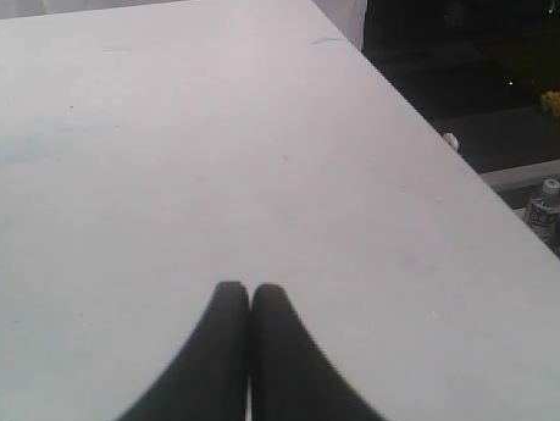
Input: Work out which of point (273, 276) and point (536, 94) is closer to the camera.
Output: Point (273, 276)
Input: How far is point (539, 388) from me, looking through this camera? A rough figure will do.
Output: About 0.30 metres
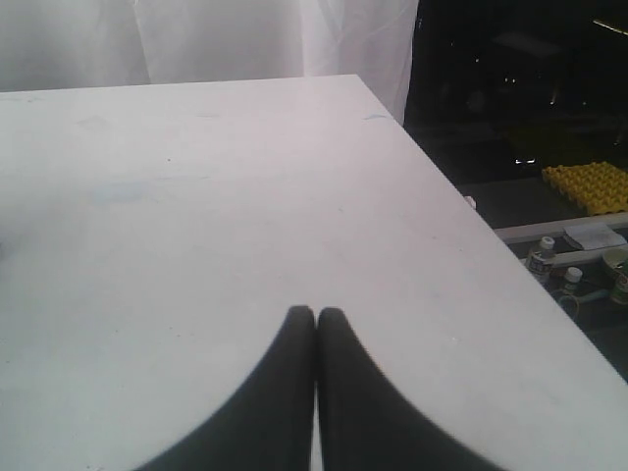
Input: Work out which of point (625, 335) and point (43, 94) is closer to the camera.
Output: Point (43, 94)
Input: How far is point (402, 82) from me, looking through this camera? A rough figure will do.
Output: About 0.88 metres
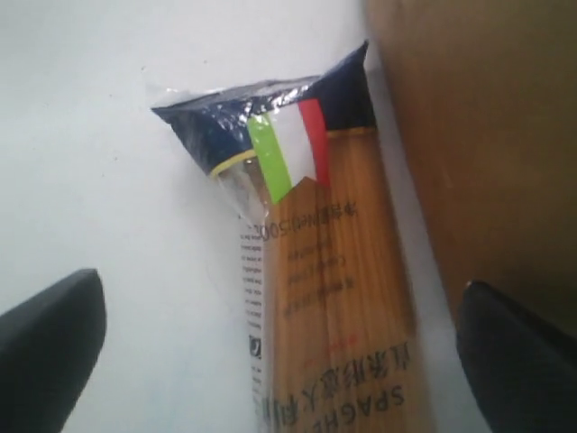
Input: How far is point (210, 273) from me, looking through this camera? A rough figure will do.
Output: About 0.20 metres
